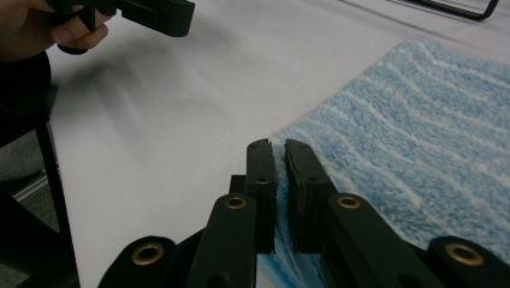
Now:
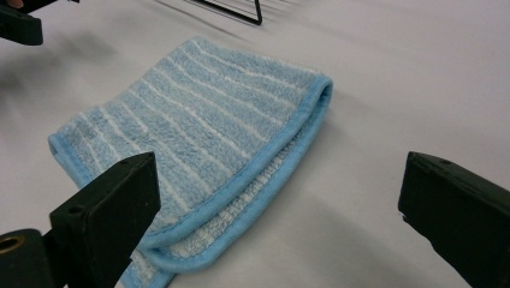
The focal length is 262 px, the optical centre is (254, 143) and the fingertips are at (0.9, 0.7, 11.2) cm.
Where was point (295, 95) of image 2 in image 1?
out of view
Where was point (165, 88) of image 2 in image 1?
[401, 117]
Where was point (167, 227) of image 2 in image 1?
out of view
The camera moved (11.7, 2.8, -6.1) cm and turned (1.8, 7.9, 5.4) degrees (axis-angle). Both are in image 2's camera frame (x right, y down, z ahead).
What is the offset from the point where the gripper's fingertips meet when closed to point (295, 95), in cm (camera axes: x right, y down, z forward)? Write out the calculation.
Match in image 1: out of view, so can't triangulate
Estimated depth ≈ 15.6 cm
Right of the camera = (x - centre x) * depth / focal length = (295 - 254) * 15.6 / 262 = 2.4 cm
Down from the camera = (y - centre y) * depth / focal length = (95 - 143) * 15.6 / 262 = -2.9 cm
From the fingertips = (right, down, depth) - fingertips = (2.4, -2.9, 15.6) - (0.9, 0.7, 11.2) = (1.5, -3.6, 4.4) cm
Is that point where the fingertips would close? no
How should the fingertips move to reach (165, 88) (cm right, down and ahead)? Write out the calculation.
Match in image 1: (401, 117)
Lens distortion: small
With the camera's turn undone = (401, 117) rotated by (-1.8, -7.9, -5.4) degrees = (354, 115)
Shift in x = 354 - 165 = 189 px
Pixels from centre = 354 - 254 = 100 px
Depth = (focal length * move right - pixels from centre * move ahead) / shift = (262 * 11.7 - 100 * (-6.1)) / 189 = (3065.4 - (-610)) / 189 = 3675.4 / 189 = 19.4 cm
Right of the camera = (x - centre x) * depth / focal length = (165 - 254) * 19.4 / 262 = -6.6 cm
Down from the camera = (y - centre y) * depth / focal length = (88 - 143) * 19.4 / 262 = -4.1 cm
From the fingertips = (right, down, depth) - fingertips = (-6.6, -4.1, 19.4) - (0.9, 0.7, 11.2) = (-7.5, -4.8, 8.2) cm
Is that point where the fingertips would close? no
